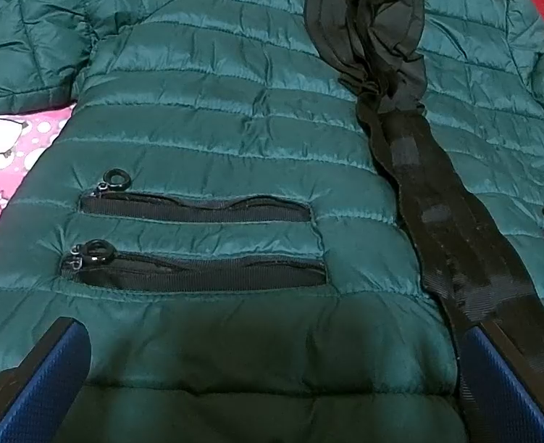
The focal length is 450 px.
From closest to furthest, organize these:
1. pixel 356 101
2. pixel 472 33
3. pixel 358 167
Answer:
pixel 358 167 → pixel 356 101 → pixel 472 33

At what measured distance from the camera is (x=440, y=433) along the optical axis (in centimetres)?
12.5

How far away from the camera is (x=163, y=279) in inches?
6.54

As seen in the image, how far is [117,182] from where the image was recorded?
0.670 ft

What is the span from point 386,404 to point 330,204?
100mm

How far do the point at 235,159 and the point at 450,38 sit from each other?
279 mm

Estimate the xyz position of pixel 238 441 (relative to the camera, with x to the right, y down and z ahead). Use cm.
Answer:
(-1.0, 6.6, 12.1)

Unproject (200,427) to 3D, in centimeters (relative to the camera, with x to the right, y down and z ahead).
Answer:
(-2.2, 6.2, 12.4)

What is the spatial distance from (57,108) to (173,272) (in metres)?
0.192

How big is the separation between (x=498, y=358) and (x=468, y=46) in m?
0.372

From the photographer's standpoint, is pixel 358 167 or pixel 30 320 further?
pixel 358 167

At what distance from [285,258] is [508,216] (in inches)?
5.47

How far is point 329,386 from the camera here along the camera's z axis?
0.445 feet

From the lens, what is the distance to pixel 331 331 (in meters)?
0.150

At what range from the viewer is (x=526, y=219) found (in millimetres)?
229

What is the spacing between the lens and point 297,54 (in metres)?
0.325

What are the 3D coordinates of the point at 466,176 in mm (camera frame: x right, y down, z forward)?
(121, -27, 259)

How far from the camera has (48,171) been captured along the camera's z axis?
0.662 feet

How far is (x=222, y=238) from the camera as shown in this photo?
7.30 inches

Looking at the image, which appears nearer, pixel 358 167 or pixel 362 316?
pixel 362 316

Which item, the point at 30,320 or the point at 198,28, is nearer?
the point at 30,320

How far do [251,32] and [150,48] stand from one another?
0.081 m

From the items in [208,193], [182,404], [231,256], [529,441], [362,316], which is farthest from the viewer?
[208,193]
